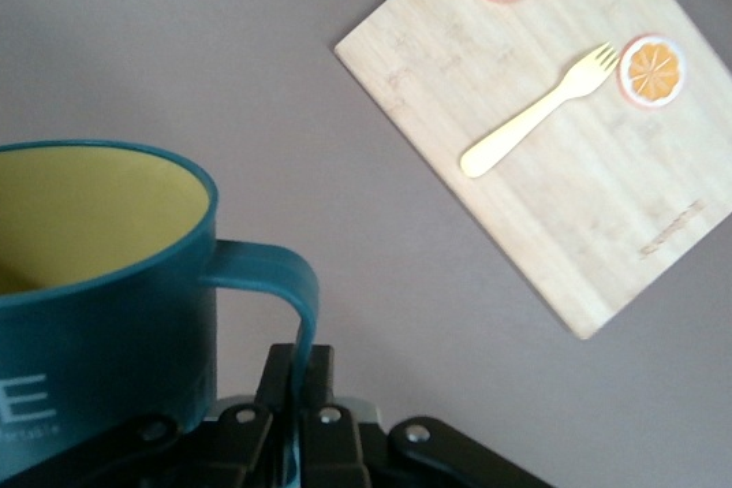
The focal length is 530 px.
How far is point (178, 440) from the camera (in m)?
0.11
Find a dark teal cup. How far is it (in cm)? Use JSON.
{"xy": [60, 265], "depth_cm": 16.7}
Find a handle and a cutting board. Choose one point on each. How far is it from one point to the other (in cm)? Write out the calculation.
Handle: at (490, 149), depth ~ 42.7 cm
Cutting board: at (616, 186), depth ~ 44.4 cm
Offset across the image ~ 11.6 cm
Depth offset = 44.4 - 42.7 = 1.7 cm
Straight-line distance = sqrt(offset across the image**2 + depth offset**2) = sqrt(11.6**2 + 1.7**2) = 11.7 cm
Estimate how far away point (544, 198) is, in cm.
44.1
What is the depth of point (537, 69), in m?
0.43
